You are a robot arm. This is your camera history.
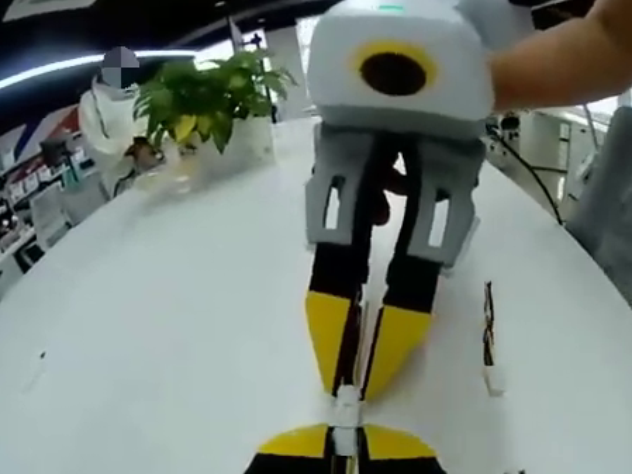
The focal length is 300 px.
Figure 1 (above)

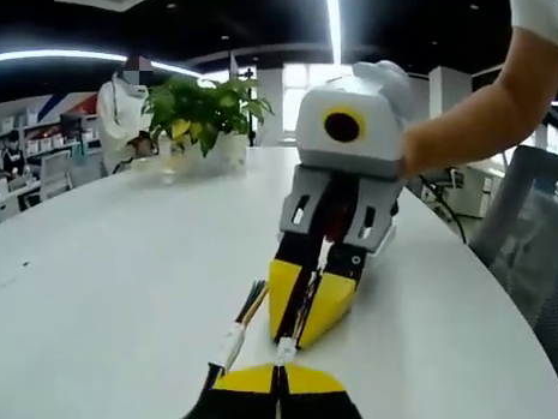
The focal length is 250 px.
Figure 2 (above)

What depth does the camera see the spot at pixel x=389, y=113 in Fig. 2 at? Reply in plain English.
144 millimetres.
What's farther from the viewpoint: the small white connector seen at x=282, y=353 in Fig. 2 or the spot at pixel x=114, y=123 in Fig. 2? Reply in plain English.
I'd go with the spot at pixel x=114, y=123 in Fig. 2.
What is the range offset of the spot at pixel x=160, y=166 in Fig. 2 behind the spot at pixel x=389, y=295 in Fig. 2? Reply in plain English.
Around 509 millimetres deeper.
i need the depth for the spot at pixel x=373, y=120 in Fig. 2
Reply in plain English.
The camera is 146 millimetres from the spot at pixel x=373, y=120 in Fig. 2.
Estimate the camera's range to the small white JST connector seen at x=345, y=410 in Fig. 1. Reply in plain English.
It's about 120 millimetres away.
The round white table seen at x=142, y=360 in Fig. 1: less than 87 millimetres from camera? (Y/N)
N.
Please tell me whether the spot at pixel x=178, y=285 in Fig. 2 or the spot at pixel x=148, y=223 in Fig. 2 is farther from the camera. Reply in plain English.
That's the spot at pixel x=148, y=223 in Fig. 2.
